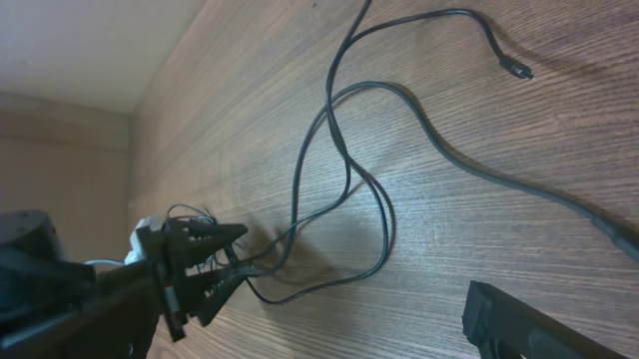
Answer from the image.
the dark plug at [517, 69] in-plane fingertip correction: Right: 11.5 centimeters, up: 5.2 centimeters
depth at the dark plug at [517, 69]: 18.4 centimeters
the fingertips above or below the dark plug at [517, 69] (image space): Below
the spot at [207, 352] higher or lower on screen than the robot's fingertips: Lower
